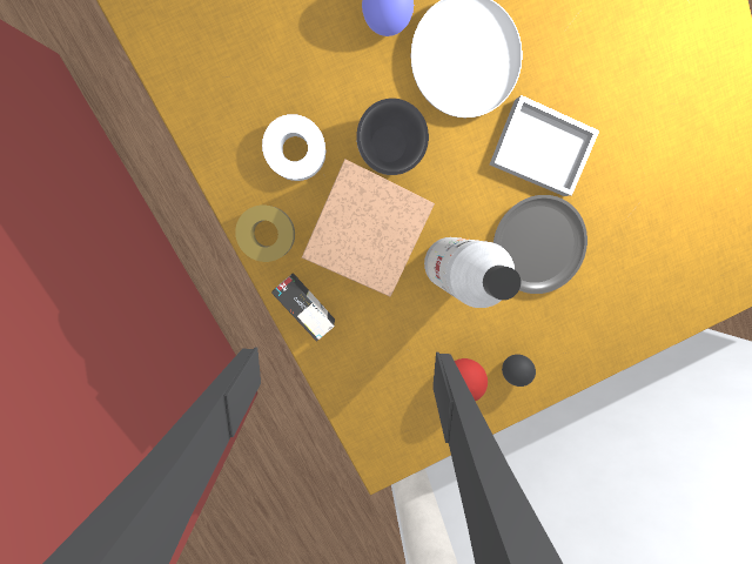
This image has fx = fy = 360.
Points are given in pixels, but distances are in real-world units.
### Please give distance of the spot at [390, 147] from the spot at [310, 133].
0.098 m.

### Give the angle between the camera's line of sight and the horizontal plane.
79°.

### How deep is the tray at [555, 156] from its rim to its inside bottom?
0.011 m.

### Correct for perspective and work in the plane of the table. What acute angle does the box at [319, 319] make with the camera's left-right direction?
50°.

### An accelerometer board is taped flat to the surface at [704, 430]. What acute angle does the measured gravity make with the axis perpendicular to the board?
90°.

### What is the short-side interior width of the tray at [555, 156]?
0.073 m.

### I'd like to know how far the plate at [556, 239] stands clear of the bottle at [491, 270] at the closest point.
0.022 m.

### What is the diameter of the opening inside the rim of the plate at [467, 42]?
0.132 m.

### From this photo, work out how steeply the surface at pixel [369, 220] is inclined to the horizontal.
0°.

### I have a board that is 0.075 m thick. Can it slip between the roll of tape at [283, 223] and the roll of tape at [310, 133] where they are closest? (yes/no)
No.

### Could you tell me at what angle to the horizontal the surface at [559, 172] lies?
0°.

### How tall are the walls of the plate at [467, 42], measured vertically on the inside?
0.014 m.

